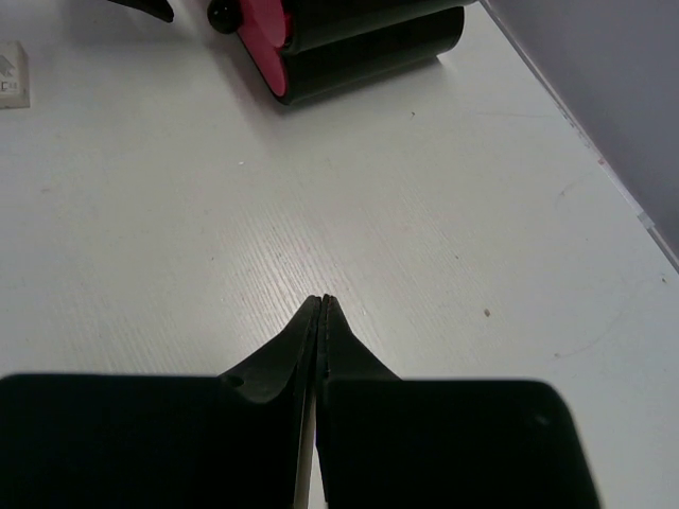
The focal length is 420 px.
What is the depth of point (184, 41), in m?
0.390
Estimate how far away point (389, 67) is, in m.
0.393
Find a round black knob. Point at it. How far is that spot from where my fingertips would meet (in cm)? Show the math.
Where the fingertips would meet: pixel (322, 307), depth ≈ 14.9 cm
Round black knob: pixel (220, 16), depth ≈ 35.6 cm
Ahead = object depth − fingertip depth = 35.6 − 14.9 = 20.7 cm
Right of the fingertips ≈ -9.7 cm
Down from the fingertips ≈ -22.8 cm
Straight-line distance = √(ahead² + right² + down²) = √(20.7² + (-9.7)² + (-22.8)²) = 32.3 cm
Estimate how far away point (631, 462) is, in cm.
34.9
